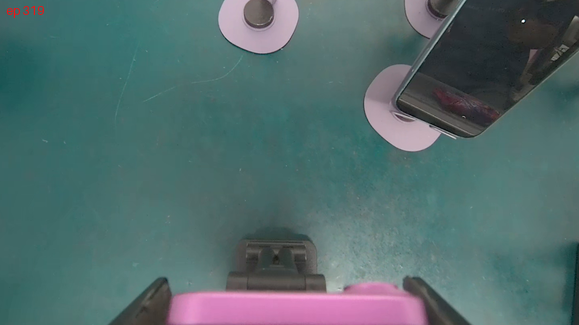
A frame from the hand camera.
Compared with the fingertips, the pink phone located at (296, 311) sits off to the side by 0.1 inches right.
